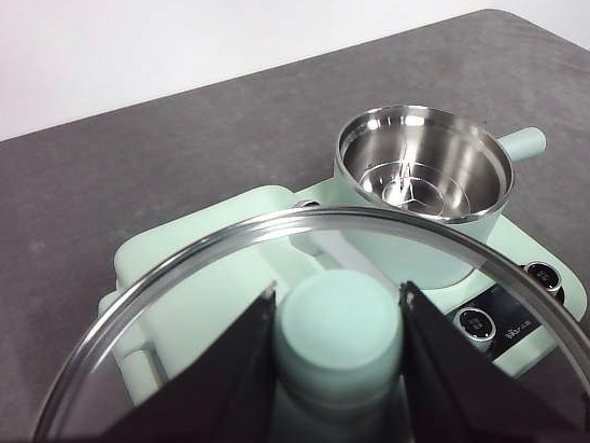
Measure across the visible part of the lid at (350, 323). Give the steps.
Real span ≈ 14.6 cm
Edge pixels: (94, 323), (576, 323)
Span in pixels = 576 - 94 = 482 px
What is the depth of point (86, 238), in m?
0.510
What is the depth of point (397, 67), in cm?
83.5
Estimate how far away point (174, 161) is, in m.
0.609
